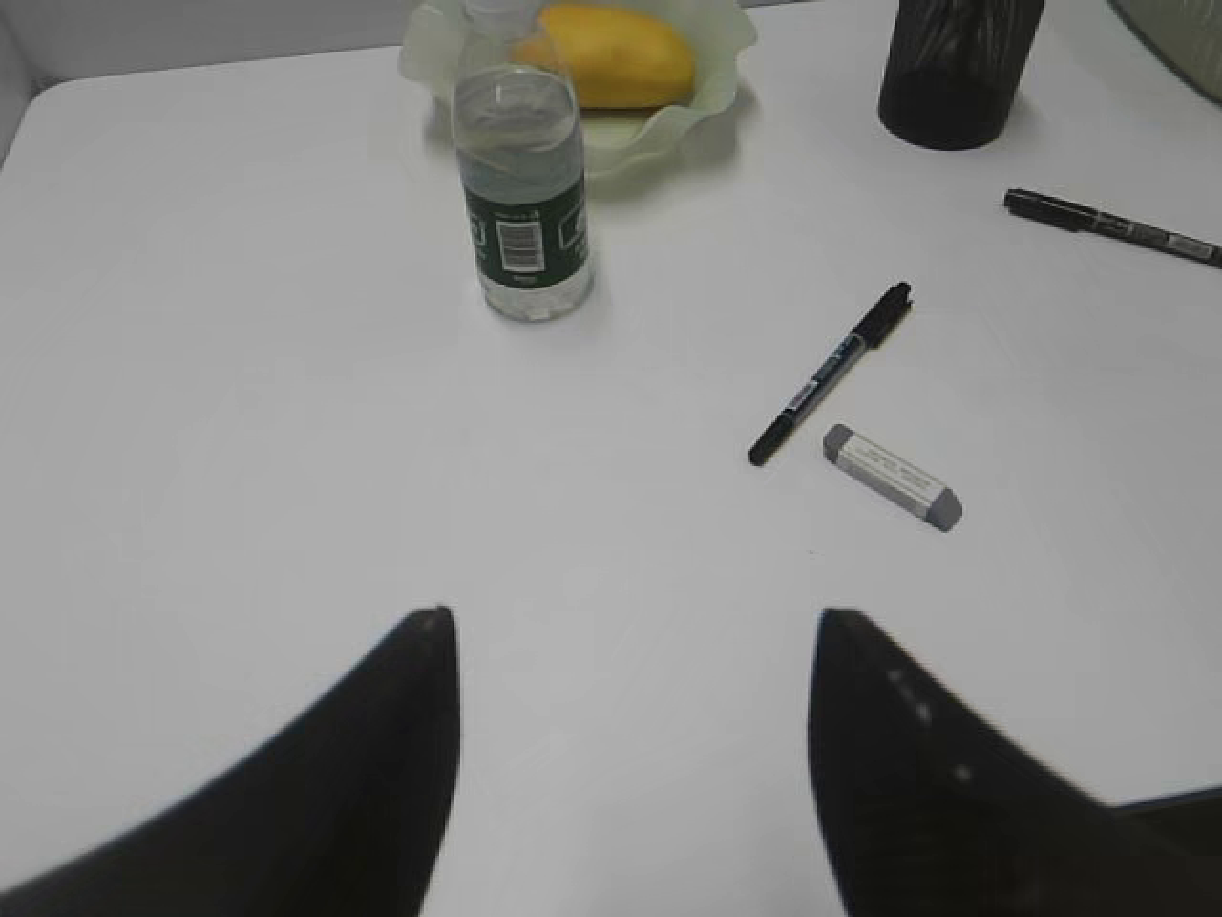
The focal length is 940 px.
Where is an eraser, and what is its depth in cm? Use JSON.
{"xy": [881, 469], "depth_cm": 41.3}
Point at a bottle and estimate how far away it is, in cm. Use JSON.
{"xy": [516, 109], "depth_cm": 40.7}
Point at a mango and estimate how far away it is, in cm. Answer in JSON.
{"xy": [625, 58], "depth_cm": 56.6}
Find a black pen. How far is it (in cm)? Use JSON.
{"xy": [892, 306], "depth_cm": 47.8}
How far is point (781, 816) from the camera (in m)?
0.332
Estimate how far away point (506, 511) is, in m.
0.416
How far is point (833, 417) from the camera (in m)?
0.445
